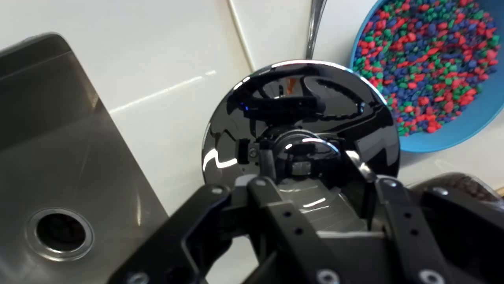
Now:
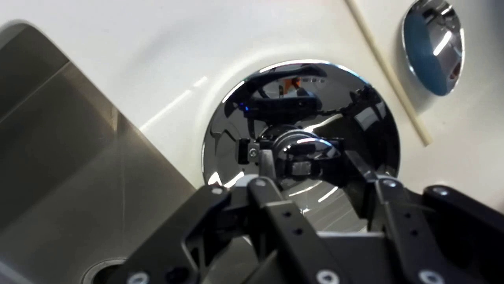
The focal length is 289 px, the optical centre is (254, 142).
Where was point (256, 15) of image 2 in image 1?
[200, 69]
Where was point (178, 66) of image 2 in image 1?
[146, 84]
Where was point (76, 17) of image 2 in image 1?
[92, 41]
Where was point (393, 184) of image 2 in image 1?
on the gripper
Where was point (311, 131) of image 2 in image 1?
moved
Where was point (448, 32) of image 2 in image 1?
hidden
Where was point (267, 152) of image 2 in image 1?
moved
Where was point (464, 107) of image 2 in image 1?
hidden
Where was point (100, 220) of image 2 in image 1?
[59, 175]
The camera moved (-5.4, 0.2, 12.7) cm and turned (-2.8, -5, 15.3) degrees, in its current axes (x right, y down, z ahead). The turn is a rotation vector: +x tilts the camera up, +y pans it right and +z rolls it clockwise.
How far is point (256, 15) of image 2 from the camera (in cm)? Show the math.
In image 1: (200, 69)
Lens distortion: small
Corrected for the turn = (200, 69) rotated by (2.8, 5, -15.3) degrees = (206, 69)
Disparity in y = 69 - 15 = 54 px
Pixels from centre = 69 - 142 = -73 px
Depth = (focal length * move down - pixels from centre * move ahead) / disparity = (289 * 0.2 - (-73) * 12.7) / 54 = (57.8 - (-927.1)) / 54 = 984.9 / 54 = 18.2 cm
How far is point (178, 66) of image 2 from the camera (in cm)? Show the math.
In image 1: (146, 84)
Lens distortion: small
Corrected for the turn = (146, 84) rotated by (2.8, 5, -15.3) degrees = (160, 98)
Disparity in y = 98 - 66 = 32 px
Pixels from centre = 98 - 142 = -44 px
Depth = (focal length * move down - pixels from centre * move ahead) / disparity = (289 * 0.2 - (-44) * 12.7) / 32 = (57.8 - (-558.8)) / 32 = 616.6 / 32 = 19.3 cm
